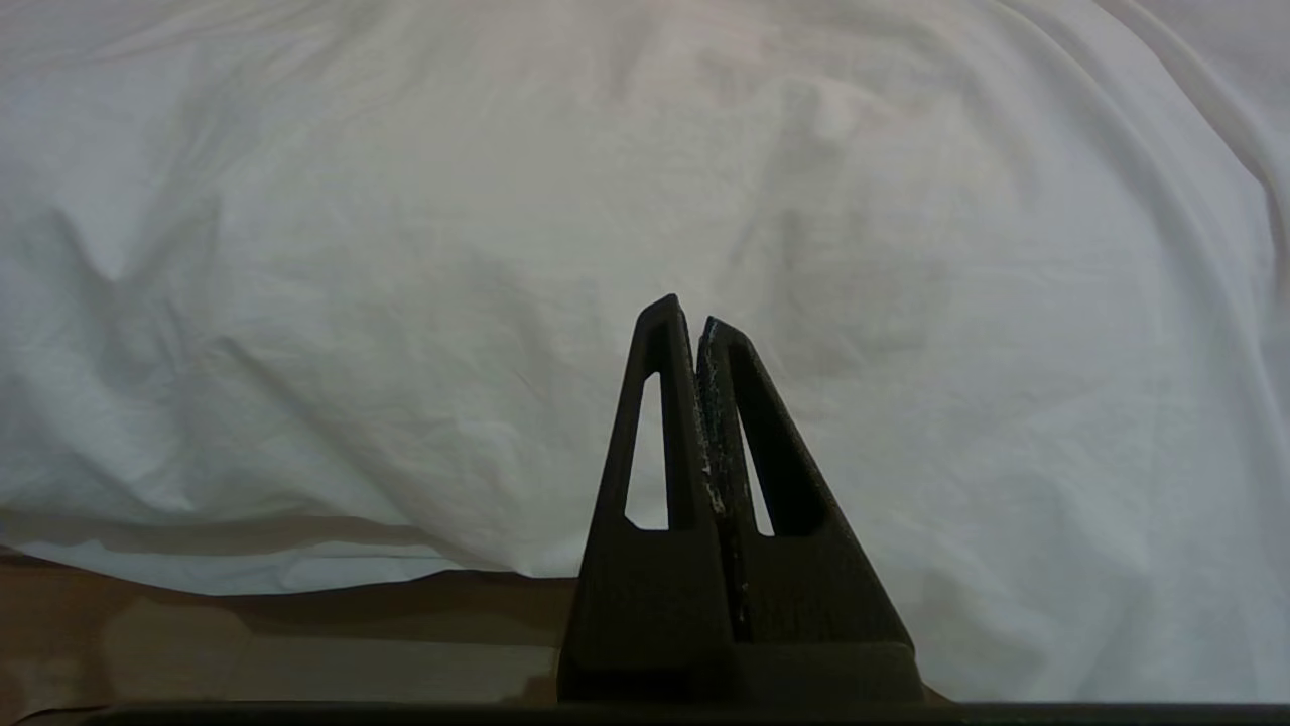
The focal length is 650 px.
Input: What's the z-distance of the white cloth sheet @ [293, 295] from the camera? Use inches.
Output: 11.7 inches
